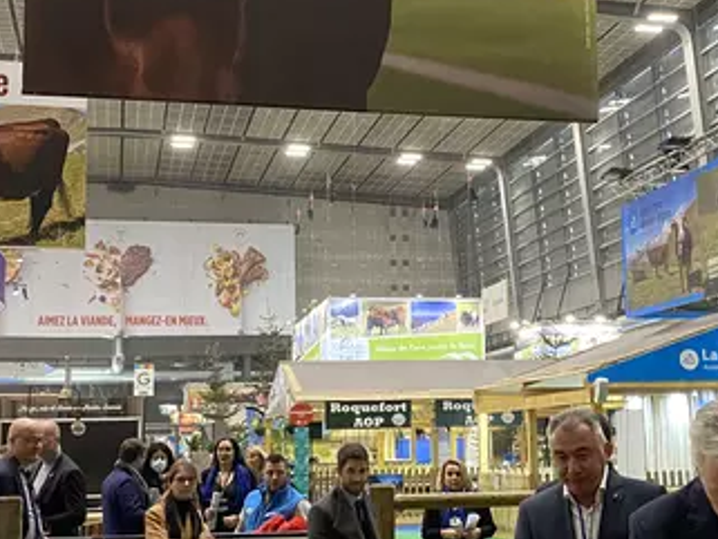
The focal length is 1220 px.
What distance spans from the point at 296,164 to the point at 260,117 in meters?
5.10

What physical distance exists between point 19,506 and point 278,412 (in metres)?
17.3

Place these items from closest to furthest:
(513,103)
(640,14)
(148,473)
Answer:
1. (513,103)
2. (148,473)
3. (640,14)

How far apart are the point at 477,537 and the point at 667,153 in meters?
10.7

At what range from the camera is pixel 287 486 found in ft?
31.9

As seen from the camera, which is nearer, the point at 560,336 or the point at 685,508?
the point at 685,508

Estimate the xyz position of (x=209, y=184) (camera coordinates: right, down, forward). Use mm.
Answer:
(-4553, -2596, 38253)

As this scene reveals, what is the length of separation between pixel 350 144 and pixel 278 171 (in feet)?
15.8

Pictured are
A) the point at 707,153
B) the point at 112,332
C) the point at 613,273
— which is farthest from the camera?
the point at 112,332

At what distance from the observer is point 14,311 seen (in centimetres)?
3562

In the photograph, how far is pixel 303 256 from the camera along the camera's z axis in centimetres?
3881

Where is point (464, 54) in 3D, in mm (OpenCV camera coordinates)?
(369, -748, 4278)

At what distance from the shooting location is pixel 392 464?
24805 mm

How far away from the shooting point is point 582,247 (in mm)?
29812

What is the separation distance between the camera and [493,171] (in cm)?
3455

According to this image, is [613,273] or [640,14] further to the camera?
[613,273]

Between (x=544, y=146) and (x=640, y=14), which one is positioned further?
(x=544, y=146)

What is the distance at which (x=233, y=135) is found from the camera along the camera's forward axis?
32320mm

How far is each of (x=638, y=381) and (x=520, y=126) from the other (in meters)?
19.4

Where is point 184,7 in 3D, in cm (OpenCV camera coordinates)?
(-56, -85, 407)

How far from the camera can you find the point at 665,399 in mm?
19361

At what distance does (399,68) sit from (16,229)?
620 centimetres

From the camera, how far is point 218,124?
31347 millimetres
